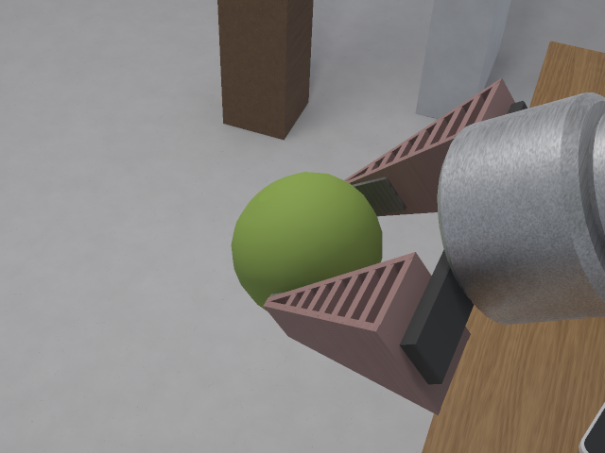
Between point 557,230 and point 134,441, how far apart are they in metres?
1.305

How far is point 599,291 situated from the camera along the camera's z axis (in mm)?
232

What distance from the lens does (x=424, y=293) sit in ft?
0.833

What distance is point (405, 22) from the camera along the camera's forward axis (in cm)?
245.0

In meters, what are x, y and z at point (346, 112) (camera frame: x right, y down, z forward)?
(0.116, -0.300, 2.118)

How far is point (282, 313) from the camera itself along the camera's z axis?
29.6 cm

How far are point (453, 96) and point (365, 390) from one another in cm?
87.2

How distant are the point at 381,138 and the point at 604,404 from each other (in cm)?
151.2

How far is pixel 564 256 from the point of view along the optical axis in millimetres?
229

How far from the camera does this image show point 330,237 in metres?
0.304

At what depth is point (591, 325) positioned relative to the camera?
0.637 meters

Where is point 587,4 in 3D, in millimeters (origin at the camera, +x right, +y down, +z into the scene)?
(907, -709, 2564)

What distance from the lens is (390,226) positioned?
1.822 m

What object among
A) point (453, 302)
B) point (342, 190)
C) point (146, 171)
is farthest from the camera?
point (146, 171)

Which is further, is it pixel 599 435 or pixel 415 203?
pixel 599 435

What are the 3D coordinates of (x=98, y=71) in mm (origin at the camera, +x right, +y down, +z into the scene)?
(-560, -428, 2215)

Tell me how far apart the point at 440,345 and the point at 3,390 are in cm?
139.9

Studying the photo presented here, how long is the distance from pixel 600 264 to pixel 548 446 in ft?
1.215

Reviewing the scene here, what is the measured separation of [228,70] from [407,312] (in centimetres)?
175.2

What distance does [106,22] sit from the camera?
2394 millimetres

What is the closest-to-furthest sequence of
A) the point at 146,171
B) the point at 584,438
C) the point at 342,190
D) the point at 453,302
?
the point at 453,302 < the point at 342,190 < the point at 584,438 < the point at 146,171
